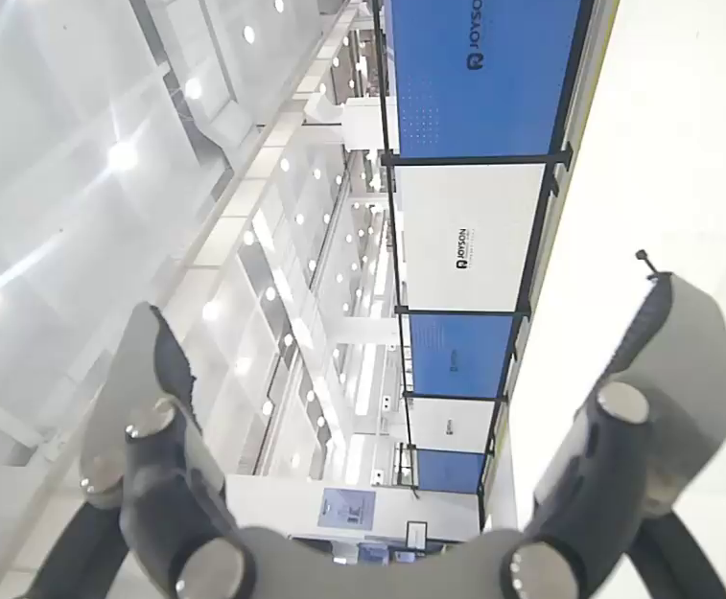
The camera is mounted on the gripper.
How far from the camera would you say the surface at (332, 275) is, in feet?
about 18.0 feet
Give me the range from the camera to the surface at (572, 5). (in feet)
about 4.7 feet
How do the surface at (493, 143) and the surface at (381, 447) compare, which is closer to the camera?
the surface at (493, 143)
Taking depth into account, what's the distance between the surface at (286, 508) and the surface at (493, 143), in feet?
about 12.6 feet
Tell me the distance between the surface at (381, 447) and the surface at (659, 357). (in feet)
about 19.0 feet
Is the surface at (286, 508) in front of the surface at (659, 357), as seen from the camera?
no
